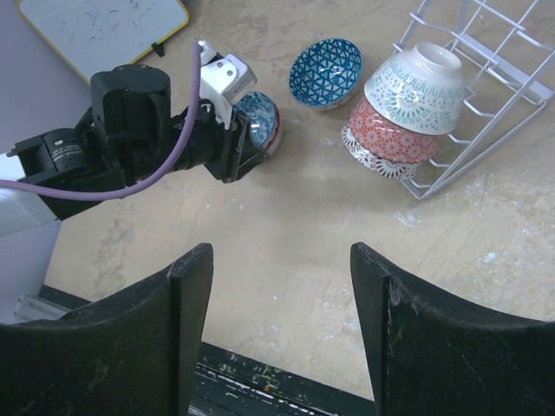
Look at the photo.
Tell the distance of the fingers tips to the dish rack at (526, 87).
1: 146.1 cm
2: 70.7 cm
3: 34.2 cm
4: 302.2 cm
3
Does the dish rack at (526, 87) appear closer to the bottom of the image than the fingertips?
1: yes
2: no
2
